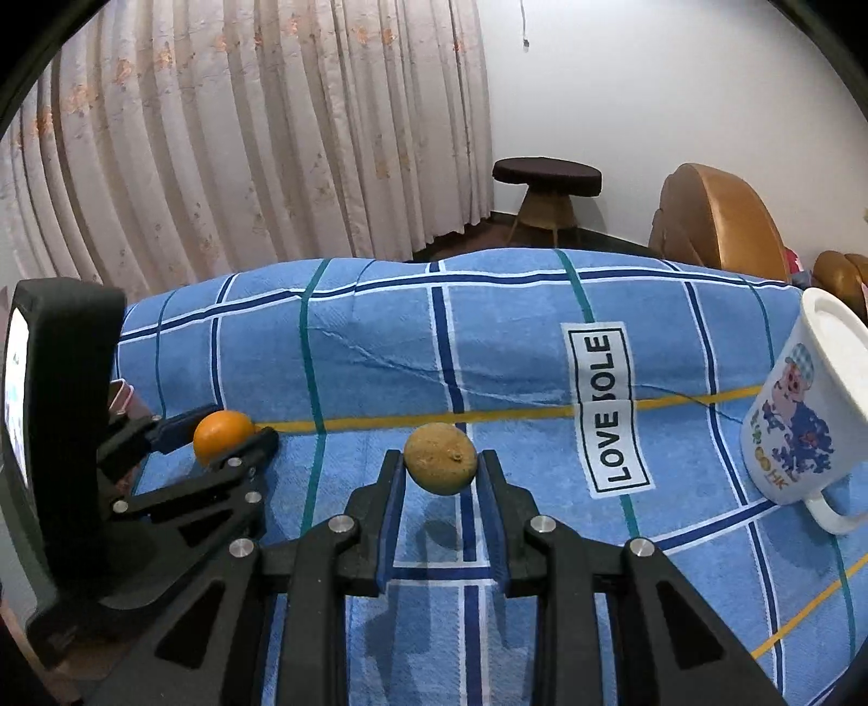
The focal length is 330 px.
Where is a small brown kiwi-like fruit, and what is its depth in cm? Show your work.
Position in the image: (438, 452)
Edges: (419, 427), (461, 489)
Span in pixels = √((461 − 419)² + (489 − 427)²) = 75 px
Real span ≈ 2.6 cm
Distance = focal length × real span ÷ span in pixels = 330 × 2.6 ÷ 75 = 11.4 cm
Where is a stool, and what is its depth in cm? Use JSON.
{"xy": [547, 207], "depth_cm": 156.1}
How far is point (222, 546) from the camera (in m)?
0.087
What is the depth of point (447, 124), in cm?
144.0
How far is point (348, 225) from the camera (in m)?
1.226
